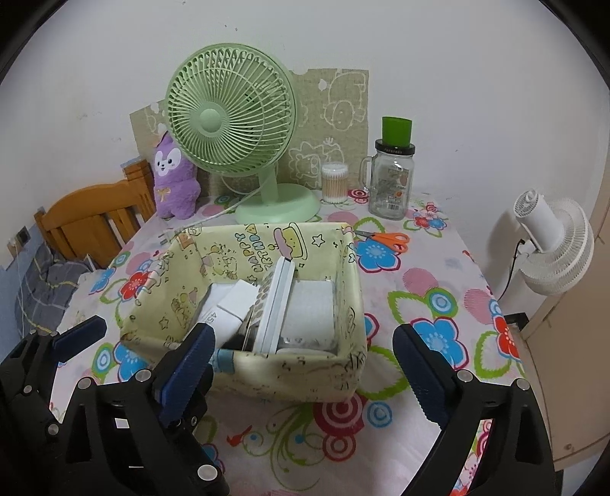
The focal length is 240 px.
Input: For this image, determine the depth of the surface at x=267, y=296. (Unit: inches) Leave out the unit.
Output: 8.7
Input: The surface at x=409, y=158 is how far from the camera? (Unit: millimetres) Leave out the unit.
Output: 341
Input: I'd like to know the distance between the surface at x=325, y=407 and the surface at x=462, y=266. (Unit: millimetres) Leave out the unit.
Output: 291
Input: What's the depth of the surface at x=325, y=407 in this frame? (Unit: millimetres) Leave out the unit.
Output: 189
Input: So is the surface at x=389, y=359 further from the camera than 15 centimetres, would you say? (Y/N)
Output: Y
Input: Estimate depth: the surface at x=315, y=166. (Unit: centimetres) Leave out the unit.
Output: 50.6
